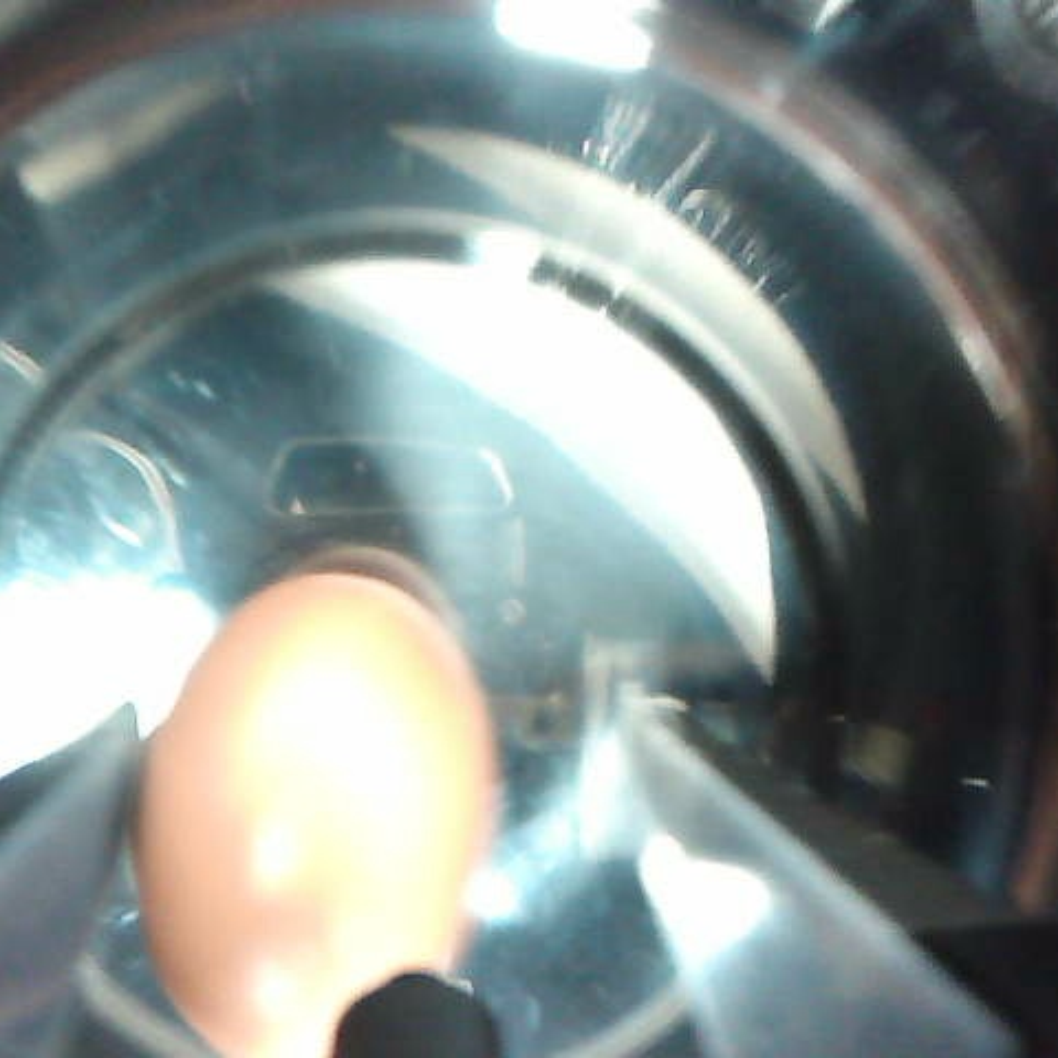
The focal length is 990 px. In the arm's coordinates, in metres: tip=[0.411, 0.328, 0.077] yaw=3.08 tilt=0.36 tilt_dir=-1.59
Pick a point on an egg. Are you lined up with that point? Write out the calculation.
Egg: at (316, 807)
Going straight down, the gripper lands at: (402, 717)
Error right in the picture ≈ -0.008 m
Error up in the picture ≈ -0.001 m
Picture right, in the arm's axes = (cos(yaw), sin(yaw)) = (cos(3.08), sin(3.08)) = (-0.998, 0.062)
Picture up, in the arm's axes = (-sin(yaw), cos(yaw)) = (-0.062, -0.998)
Move = error right * picture right + error up * picture up = -0.008 * (-0.998, 0.062) + (-0.001) * (-0.062, -0.998) = (0.008, 0.001) m
New position = tip + move = (0.411, 0.328) + (0.008, 0.001) = (0.419, 0.329) m
Length of the move = sqrt(0.008^2 + 0.001^2) = 0.008 m
Lined up (within 0.02 m)? 0.008 < 0.02, so yes
